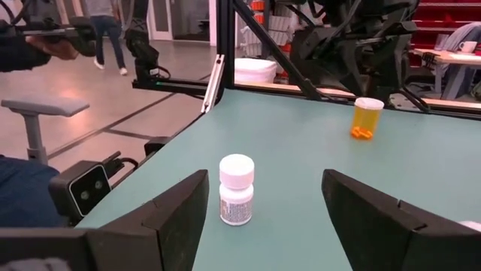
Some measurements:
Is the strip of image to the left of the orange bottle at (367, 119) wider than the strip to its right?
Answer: Yes
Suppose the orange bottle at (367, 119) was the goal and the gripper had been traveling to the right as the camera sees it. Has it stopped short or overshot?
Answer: Stopped short
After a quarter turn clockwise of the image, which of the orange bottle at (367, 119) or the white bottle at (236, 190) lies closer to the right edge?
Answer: The orange bottle
